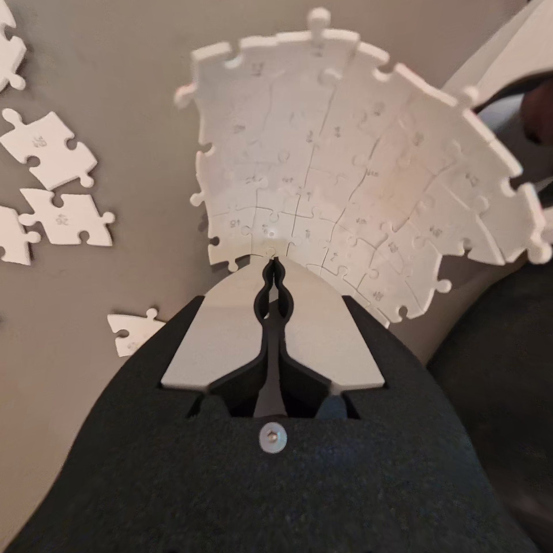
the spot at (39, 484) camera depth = 13 cm
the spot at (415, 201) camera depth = 9 cm
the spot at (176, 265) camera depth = 14 cm
